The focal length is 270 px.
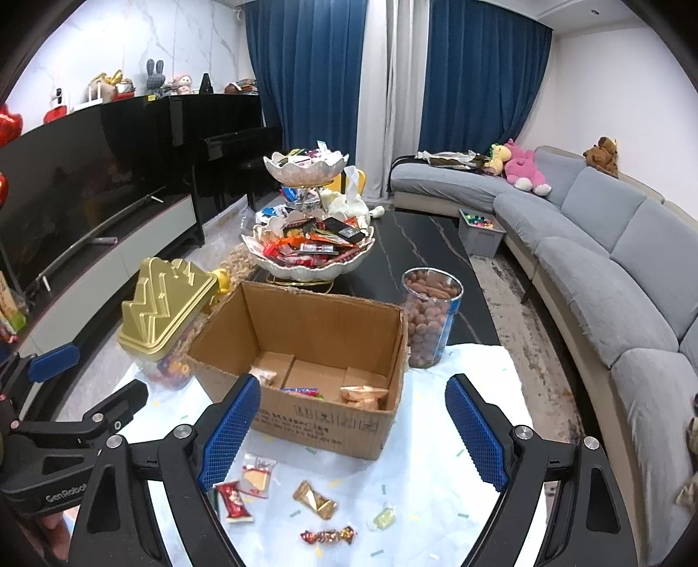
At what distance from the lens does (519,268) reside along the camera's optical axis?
5.012 ft

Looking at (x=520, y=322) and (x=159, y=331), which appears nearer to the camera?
(x=159, y=331)

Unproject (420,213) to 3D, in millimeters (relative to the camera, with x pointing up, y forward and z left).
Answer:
(633, 1839, -489)

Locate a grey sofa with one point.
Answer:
(611,271)

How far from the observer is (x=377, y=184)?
243.2 centimetres

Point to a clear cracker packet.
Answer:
(258,473)

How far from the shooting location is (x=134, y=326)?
0.308 m

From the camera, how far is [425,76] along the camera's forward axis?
1.776 metres

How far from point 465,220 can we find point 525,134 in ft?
5.246

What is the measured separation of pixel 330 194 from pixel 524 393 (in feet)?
3.355

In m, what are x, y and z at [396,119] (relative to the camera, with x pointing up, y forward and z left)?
(1.697, 2.095, -0.405)

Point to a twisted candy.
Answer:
(327, 535)

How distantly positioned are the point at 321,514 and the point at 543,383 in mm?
1006

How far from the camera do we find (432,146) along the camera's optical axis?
220.1cm

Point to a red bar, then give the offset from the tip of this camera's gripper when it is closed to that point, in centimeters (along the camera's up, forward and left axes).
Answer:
(234, 501), offset (-21.0, 10.8, 14.6)

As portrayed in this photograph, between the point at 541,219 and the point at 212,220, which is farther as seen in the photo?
the point at 541,219

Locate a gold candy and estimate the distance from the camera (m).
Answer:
(314,499), 0.260 m

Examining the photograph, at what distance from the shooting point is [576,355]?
743 mm

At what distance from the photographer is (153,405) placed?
337 millimetres

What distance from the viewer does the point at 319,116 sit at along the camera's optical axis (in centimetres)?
208.3

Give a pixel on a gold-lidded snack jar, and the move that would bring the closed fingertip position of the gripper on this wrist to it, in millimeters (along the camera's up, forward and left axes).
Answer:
[163, 305], offset (28, 216, 298)

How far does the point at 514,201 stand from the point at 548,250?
0.612 m

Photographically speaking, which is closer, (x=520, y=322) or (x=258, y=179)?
(x=520, y=322)
